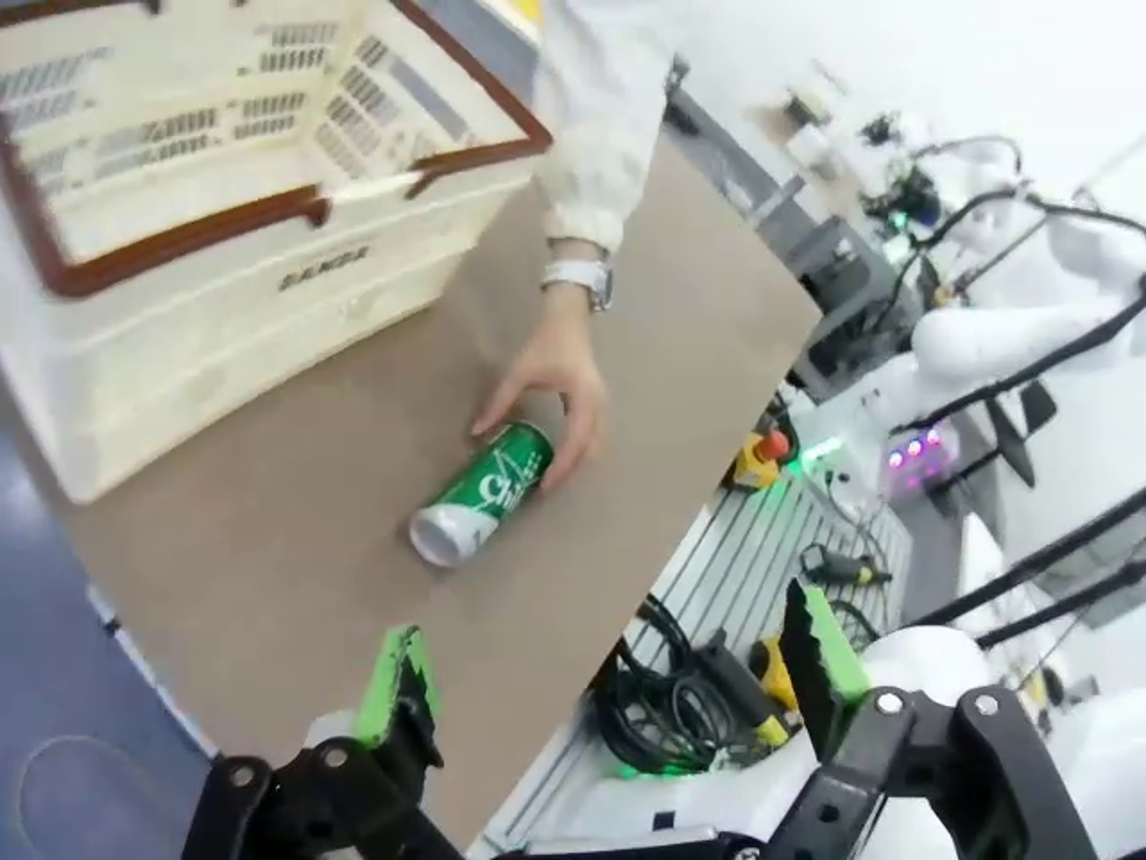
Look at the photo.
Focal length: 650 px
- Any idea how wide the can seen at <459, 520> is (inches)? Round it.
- 2 inches
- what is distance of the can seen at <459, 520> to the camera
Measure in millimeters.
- 446 millimeters
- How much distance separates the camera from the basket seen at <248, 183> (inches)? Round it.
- 21 inches
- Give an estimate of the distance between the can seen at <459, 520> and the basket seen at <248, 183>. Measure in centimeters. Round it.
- 38 centimeters
